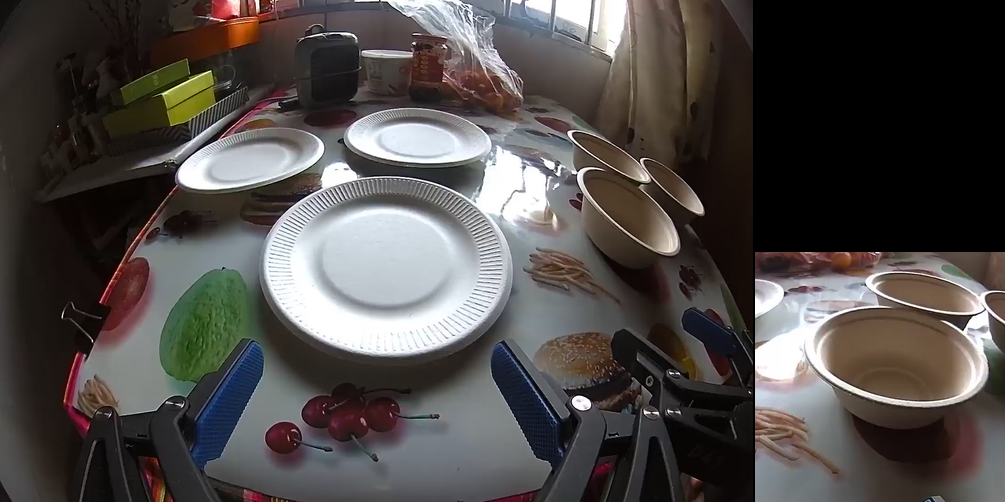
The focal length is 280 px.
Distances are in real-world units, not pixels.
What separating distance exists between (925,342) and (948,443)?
92 mm

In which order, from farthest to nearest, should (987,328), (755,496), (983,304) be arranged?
(987,328) > (983,304) > (755,496)

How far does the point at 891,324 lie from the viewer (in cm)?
24.7

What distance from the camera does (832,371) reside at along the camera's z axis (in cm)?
20.6

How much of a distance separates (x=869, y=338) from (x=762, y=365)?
10.0 cm

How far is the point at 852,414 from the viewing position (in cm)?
20.0

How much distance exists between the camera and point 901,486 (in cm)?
15.7

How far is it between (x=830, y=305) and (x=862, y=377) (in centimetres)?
16.0

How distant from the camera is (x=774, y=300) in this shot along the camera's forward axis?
0.31m

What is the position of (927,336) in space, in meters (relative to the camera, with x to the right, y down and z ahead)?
(0.043, -0.036, 0.241)

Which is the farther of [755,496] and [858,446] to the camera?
[858,446]

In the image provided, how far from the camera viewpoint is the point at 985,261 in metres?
0.78

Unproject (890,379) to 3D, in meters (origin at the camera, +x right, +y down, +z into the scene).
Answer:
(0.009, 0.002, 0.238)

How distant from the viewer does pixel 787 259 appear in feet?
1.63

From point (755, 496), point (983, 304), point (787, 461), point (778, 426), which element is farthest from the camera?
point (983, 304)

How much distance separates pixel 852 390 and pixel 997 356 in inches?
8.48

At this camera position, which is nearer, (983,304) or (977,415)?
(977,415)

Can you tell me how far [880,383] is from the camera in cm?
23.2

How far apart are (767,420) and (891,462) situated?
0.09 metres

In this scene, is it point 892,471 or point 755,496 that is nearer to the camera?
point 755,496

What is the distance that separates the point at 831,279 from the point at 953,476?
1.275ft

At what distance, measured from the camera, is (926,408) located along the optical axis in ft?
0.49

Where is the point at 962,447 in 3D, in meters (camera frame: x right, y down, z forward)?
(0.060, 0.047, 0.188)
